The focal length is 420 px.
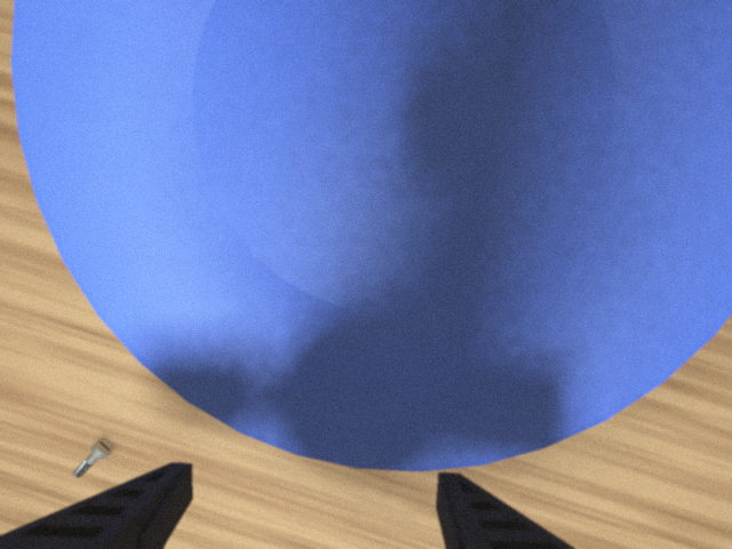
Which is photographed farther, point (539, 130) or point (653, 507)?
point (653, 507)

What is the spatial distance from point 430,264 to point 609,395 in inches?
2.85

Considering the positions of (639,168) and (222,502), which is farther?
(222,502)

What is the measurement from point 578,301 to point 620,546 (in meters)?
0.104

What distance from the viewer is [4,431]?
176 mm

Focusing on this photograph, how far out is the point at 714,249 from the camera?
13.1 centimetres

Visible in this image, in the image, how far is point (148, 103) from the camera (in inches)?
5.65

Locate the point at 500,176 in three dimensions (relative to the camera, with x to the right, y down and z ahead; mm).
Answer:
(46, -33, 143)

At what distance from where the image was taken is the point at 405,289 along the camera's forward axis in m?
0.152

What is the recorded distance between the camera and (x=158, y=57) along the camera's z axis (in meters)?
0.142

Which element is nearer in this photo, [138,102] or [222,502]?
[138,102]

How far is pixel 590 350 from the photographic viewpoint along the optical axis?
14.0 cm

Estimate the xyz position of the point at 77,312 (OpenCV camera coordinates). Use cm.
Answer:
(-11.4, 1.5, 16.6)

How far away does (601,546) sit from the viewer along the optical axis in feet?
0.543

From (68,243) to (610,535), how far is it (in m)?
0.228

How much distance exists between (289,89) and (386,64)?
34 millimetres

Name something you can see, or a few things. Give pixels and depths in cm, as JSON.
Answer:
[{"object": "plate", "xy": [390, 207], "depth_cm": 14.8}, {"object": "bolt", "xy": [98, 451], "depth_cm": 16.6}]

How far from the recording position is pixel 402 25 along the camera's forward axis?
138 mm
